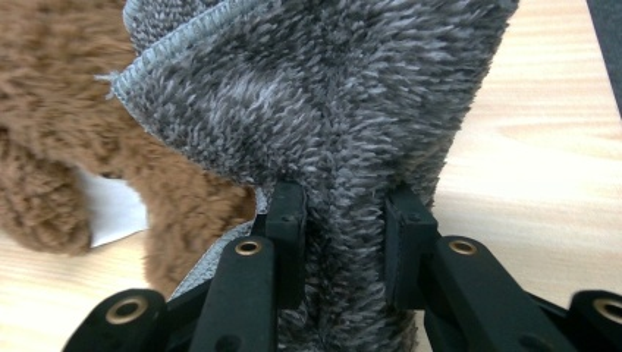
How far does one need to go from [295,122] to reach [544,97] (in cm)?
17.5

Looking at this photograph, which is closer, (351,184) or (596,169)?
(351,184)

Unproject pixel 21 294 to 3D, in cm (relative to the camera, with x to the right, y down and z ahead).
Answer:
(-18.1, 7.4, 19.9)

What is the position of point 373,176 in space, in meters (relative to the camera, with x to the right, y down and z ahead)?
(0.015, 0.000, 0.075)

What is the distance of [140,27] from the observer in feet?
0.28

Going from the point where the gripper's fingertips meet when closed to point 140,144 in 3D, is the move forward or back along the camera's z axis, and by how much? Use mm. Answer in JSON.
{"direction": "forward", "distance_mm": 36}

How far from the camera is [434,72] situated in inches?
2.61

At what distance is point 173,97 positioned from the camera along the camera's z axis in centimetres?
7.8

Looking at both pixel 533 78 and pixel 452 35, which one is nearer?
pixel 452 35

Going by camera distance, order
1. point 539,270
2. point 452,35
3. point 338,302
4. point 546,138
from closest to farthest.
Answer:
point 452,35, point 338,302, point 539,270, point 546,138

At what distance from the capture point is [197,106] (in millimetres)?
79

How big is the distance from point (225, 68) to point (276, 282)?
0.168ft

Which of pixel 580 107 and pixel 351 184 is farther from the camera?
pixel 580 107

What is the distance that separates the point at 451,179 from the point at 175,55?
0.15 metres

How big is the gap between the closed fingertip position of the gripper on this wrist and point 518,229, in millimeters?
103

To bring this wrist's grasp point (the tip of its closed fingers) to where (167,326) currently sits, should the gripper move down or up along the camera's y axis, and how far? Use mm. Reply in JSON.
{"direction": "down", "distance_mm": 21}

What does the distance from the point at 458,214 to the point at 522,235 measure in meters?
0.03

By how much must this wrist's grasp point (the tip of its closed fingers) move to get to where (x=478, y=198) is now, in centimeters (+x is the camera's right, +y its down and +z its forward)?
(7.9, 0.5, 5.3)

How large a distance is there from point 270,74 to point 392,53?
1.15 inches

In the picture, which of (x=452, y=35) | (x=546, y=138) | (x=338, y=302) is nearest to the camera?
(x=452, y=35)

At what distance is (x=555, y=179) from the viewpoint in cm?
16.1

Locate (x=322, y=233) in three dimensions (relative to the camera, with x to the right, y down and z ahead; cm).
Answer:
(0.3, 1.5, 8.5)

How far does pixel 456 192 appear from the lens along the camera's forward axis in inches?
6.64

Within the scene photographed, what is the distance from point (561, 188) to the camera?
15.8 cm

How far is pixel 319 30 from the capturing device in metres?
0.07

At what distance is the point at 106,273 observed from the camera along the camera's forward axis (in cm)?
19.2

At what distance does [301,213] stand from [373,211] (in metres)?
0.02
